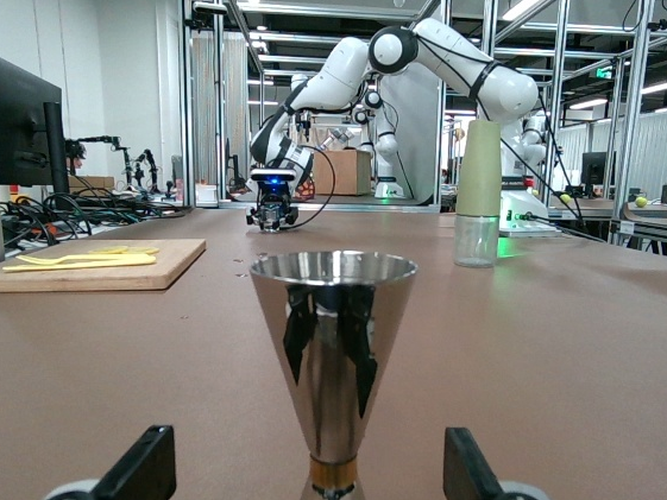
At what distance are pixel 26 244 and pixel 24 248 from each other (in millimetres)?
44

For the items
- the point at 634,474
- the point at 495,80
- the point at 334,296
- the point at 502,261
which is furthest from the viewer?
the point at 495,80

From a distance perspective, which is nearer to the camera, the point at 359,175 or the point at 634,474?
the point at 634,474

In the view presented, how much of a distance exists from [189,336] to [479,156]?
21.12 inches

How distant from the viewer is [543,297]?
557mm

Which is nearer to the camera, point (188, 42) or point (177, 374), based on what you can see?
point (177, 374)

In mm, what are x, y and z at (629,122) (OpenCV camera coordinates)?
(1215, -522, 1869)

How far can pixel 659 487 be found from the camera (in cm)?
20.8

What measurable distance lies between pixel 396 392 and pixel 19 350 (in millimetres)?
297

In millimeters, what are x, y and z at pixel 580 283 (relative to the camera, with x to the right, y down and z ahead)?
(350, 47, 642)

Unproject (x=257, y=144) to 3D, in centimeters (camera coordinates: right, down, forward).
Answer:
(-21.5, -29.9, 131.8)

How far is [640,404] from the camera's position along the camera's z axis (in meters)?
0.289

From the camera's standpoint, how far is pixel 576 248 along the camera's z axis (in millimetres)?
975

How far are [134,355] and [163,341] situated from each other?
3.3cm

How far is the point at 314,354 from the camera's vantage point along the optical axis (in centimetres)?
12.1

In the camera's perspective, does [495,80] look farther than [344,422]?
Yes

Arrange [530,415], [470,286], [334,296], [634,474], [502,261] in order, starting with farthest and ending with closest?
[502,261]
[470,286]
[530,415]
[634,474]
[334,296]

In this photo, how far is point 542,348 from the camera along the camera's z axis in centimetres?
38.6

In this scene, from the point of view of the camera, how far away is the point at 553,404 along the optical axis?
0.288 m

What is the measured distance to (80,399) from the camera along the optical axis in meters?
0.287

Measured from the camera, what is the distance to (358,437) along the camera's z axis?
0.445 ft

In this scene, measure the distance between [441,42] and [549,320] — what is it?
784mm
